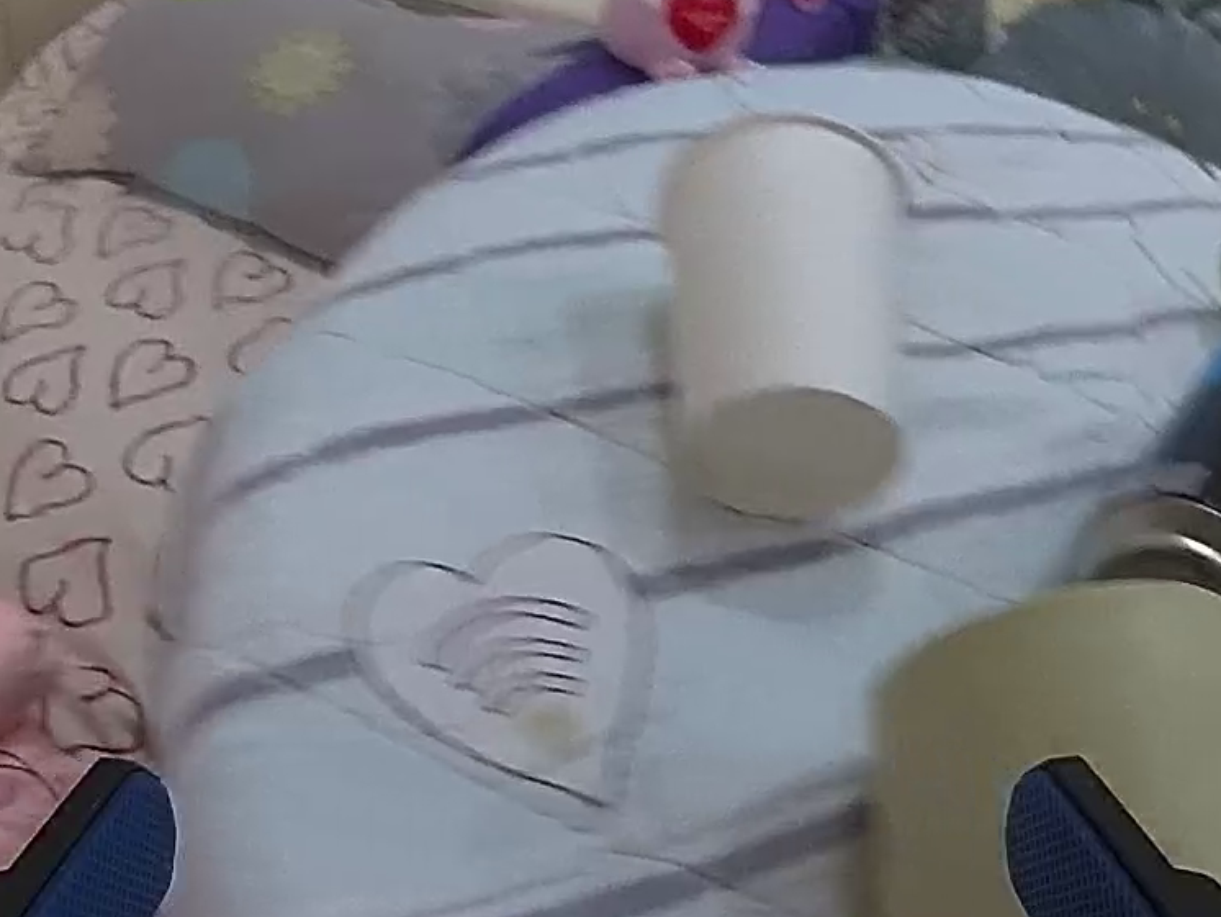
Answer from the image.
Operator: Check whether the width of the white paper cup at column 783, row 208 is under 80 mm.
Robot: yes
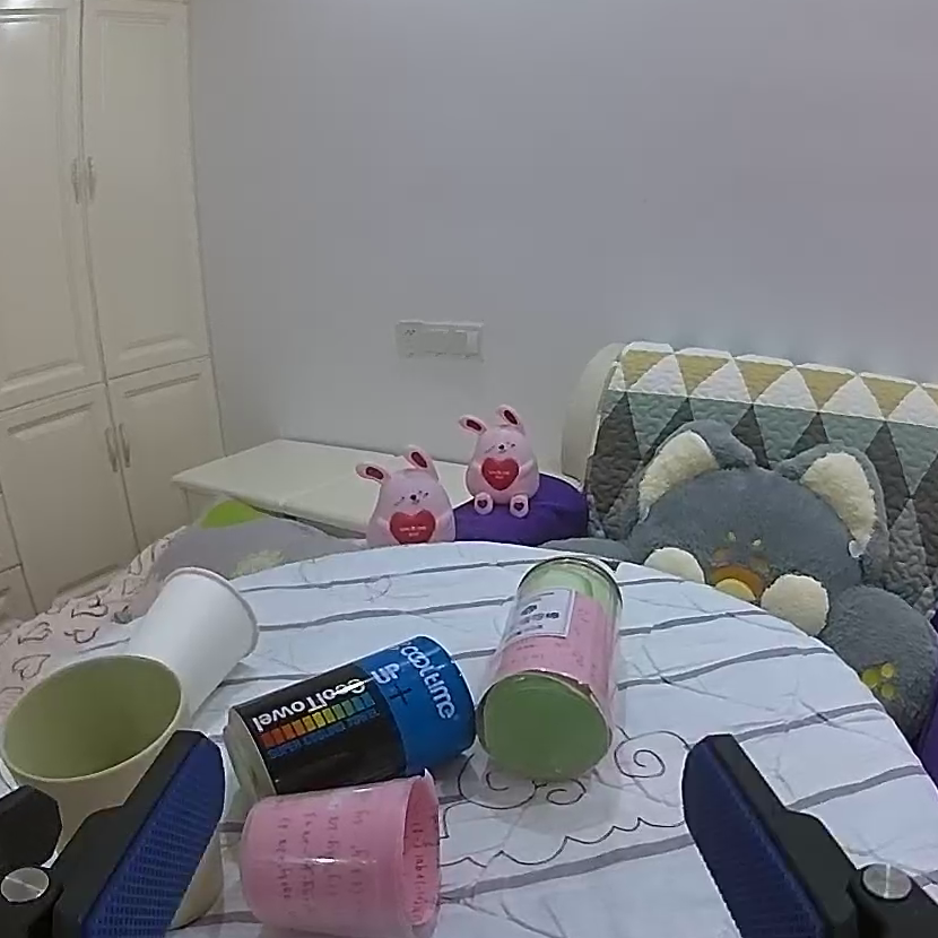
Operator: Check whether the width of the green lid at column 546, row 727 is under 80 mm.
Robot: yes
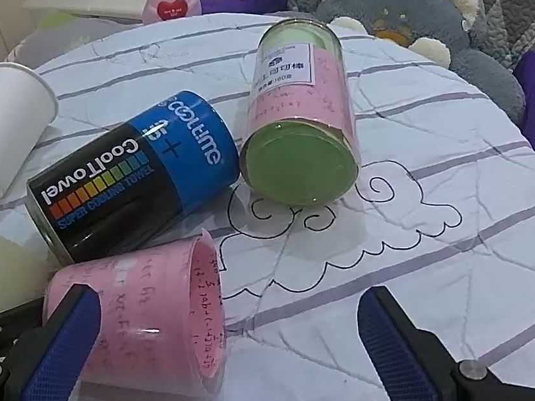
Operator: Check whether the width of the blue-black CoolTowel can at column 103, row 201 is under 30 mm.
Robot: no
